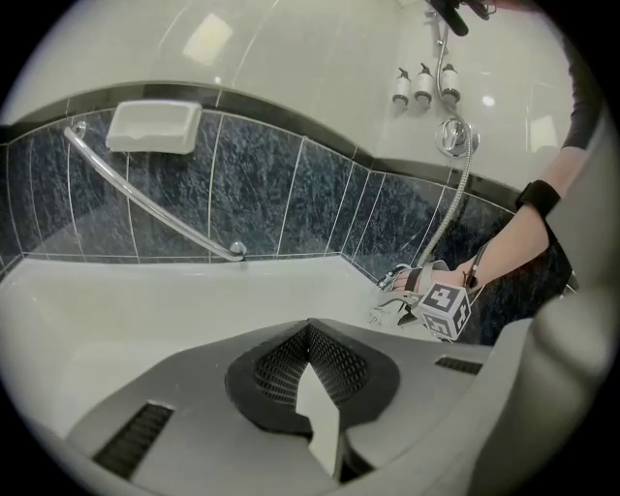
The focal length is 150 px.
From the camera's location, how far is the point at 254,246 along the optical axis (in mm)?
468

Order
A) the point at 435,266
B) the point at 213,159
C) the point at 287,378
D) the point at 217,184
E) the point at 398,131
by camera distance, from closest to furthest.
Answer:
the point at 287,378 < the point at 435,266 < the point at 213,159 < the point at 217,184 < the point at 398,131

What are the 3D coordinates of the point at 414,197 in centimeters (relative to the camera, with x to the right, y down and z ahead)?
(36.3, -16.7, 41.6)

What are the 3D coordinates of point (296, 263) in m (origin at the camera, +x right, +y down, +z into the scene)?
(-0.039, 0.066, 0.573)

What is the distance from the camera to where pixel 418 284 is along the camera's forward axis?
0.806 ft

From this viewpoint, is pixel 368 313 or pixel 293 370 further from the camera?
pixel 368 313

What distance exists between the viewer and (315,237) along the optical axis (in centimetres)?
58.4

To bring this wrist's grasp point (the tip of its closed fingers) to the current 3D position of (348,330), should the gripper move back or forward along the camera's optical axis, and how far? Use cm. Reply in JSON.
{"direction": "back", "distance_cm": 2.4}

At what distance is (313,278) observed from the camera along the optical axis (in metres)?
0.54

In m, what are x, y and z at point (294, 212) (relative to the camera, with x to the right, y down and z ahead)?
(-0.040, -0.114, 0.484)

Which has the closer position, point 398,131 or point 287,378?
point 287,378

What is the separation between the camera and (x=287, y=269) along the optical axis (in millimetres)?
527

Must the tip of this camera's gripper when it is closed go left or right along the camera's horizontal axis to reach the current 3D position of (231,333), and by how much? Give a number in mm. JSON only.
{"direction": "left", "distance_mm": 191}

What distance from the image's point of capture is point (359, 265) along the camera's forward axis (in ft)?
2.04

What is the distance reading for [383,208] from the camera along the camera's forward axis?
0.52 meters

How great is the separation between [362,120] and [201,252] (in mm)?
717

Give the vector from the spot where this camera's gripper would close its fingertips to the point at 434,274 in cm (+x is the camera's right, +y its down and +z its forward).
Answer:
(24.7, 0.3, 12.5)

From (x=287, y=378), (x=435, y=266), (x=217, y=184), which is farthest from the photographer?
(x=217, y=184)

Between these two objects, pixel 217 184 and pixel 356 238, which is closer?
pixel 217 184

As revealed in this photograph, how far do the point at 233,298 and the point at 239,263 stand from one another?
0.426 ft

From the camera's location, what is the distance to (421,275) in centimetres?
25.2

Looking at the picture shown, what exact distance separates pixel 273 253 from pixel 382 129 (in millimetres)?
682

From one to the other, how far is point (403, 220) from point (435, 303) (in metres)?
0.35

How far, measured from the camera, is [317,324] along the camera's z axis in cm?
9.9

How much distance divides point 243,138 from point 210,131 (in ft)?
0.28

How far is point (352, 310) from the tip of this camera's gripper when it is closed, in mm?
434

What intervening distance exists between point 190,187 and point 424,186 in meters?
0.69
